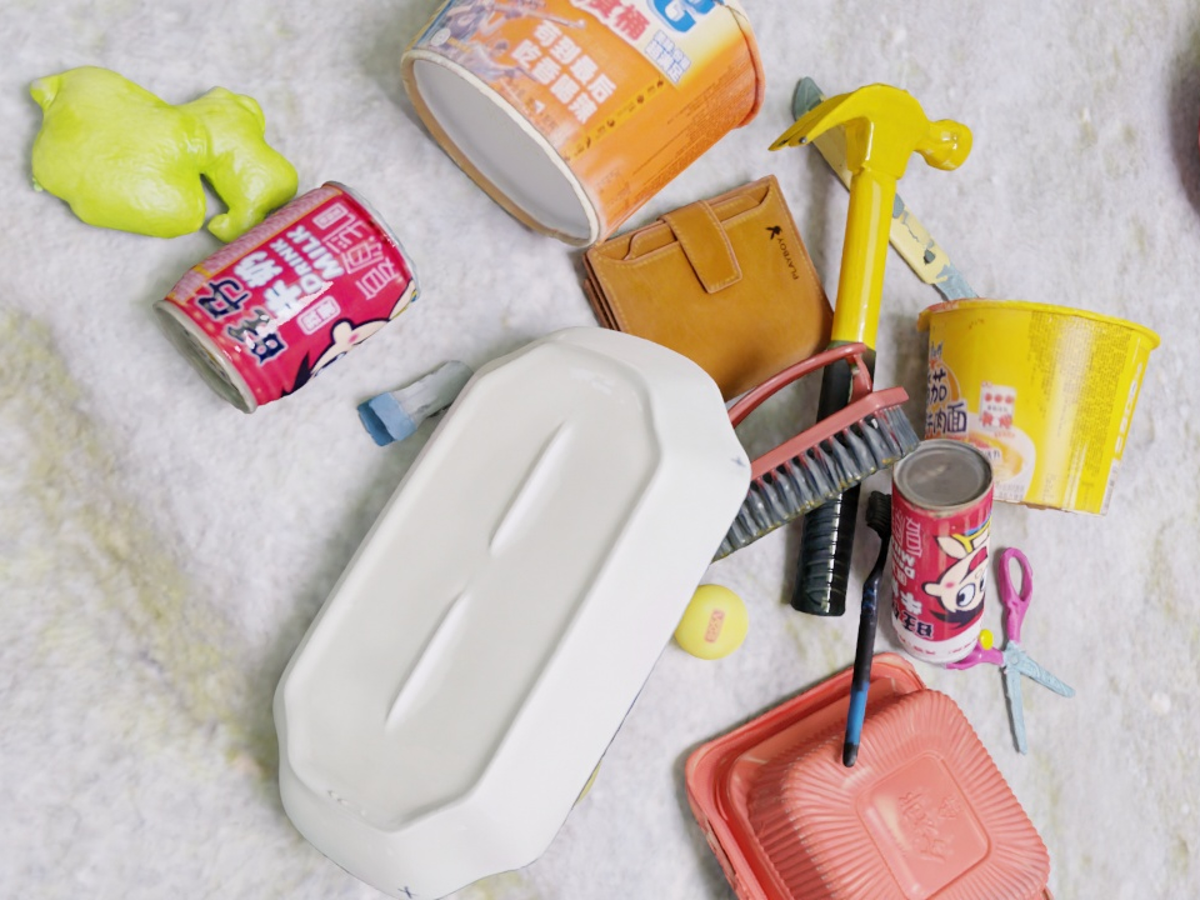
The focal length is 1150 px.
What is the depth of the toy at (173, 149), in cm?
50.4
